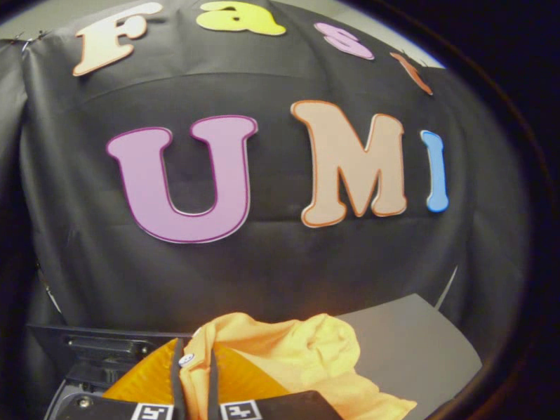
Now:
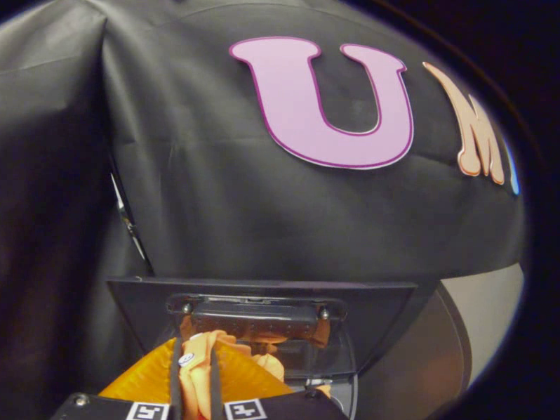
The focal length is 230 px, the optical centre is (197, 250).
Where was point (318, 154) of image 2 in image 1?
[169, 234]
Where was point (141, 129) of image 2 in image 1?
[46, 223]
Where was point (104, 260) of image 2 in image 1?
[28, 313]
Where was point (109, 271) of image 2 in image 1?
[36, 319]
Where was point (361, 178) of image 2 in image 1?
[209, 247]
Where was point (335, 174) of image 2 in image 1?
[186, 247]
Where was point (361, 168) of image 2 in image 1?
[204, 242]
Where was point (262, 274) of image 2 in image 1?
[145, 324]
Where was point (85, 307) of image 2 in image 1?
[18, 343]
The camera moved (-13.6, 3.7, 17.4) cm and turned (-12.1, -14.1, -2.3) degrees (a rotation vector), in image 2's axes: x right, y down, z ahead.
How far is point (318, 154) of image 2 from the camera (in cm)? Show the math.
Same point in image 1: (169, 234)
Lens distortion: too large to triangulate
Depth ≈ 31.6 cm
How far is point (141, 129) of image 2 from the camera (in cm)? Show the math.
Same point in image 1: (46, 223)
Lens distortion: too large to triangulate
Depth ≈ 30.6 cm
